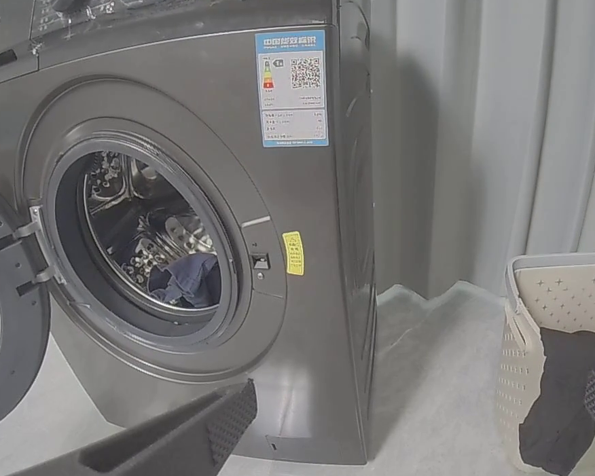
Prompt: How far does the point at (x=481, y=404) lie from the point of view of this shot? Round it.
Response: Maybe 26 inches.

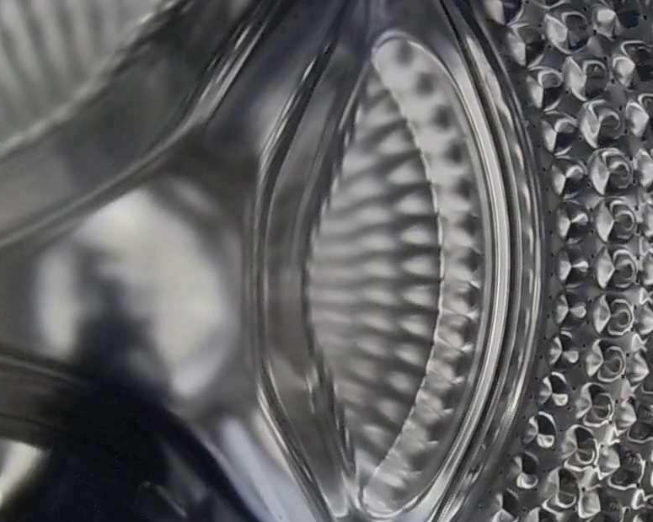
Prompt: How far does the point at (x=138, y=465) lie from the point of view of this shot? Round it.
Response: Maybe 7 inches.

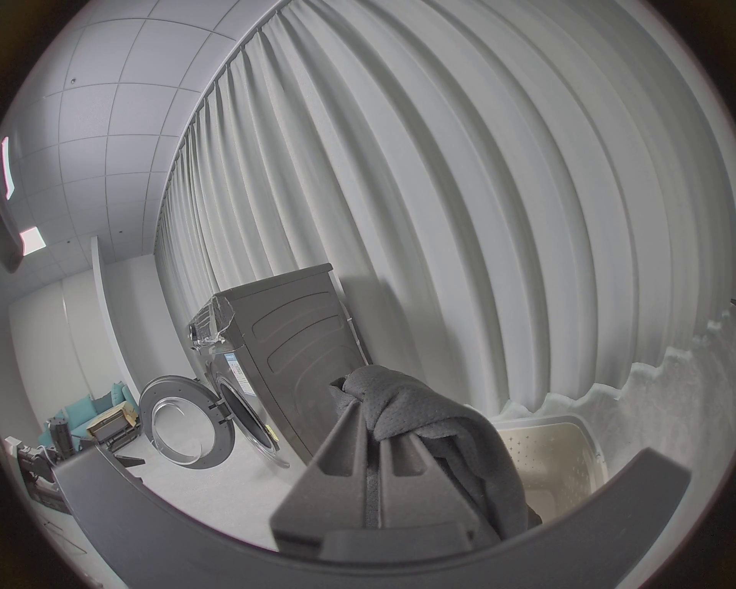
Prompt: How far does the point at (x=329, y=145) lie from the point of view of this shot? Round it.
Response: Maybe 29 inches.

